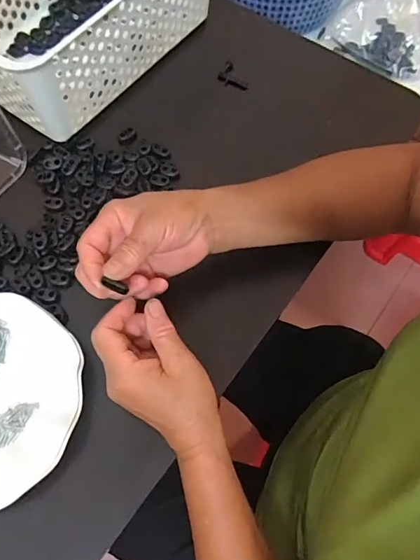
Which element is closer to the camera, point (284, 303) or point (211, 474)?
point (211, 474)

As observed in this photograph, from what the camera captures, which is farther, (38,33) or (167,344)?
(38,33)

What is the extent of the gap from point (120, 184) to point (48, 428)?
0.818ft

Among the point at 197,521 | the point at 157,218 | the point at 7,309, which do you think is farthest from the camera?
the point at 7,309

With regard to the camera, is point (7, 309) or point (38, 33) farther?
point (38, 33)

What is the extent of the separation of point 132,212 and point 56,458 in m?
0.206

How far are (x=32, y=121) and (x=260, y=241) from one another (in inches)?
11.40

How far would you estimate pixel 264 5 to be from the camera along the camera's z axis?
0.635 m

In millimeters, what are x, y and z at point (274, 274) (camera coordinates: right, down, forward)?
(64, -3, 439)

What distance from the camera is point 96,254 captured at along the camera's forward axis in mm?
329

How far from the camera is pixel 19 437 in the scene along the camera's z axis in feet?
1.116

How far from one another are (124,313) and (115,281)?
0.027 metres

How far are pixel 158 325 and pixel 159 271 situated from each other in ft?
0.221

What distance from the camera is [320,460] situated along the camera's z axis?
0.336 m

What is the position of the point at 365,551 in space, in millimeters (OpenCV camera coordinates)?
(83, 146, 223)

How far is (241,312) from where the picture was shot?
1.416ft

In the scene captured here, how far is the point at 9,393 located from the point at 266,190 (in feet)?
0.929

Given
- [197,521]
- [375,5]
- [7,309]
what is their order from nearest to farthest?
[197,521] → [7,309] → [375,5]

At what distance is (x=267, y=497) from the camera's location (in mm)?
396

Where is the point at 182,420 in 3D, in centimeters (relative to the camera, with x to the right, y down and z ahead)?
(-2.0, 10.2, 30.2)

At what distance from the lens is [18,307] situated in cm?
37.6

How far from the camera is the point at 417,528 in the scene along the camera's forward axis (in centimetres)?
21.5

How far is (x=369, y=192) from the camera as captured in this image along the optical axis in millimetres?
374
